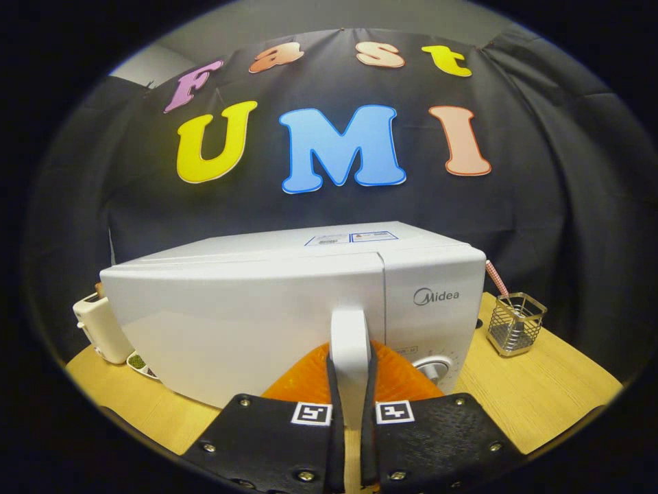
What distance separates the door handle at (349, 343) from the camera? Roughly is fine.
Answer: Around 111 millimetres.
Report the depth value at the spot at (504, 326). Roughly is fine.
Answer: Around 282 millimetres.
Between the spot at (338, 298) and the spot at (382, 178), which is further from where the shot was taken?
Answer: The spot at (382, 178).
